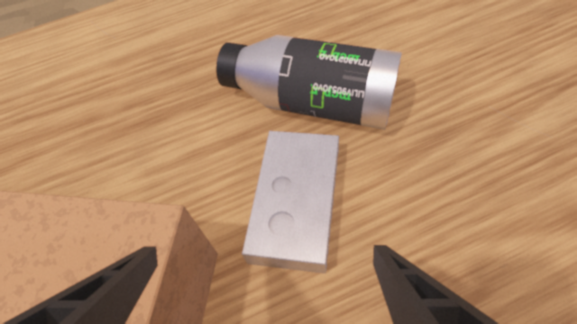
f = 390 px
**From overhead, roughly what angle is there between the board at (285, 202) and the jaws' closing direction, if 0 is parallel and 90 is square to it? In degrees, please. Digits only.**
81

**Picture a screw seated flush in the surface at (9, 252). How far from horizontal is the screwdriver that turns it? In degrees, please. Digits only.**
90

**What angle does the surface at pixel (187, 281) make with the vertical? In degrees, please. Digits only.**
0

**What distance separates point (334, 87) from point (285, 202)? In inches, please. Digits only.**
3

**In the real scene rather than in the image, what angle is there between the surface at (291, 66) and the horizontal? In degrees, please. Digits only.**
30

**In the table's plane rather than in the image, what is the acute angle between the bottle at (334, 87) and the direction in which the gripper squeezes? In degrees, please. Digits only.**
17

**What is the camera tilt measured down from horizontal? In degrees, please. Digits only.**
57

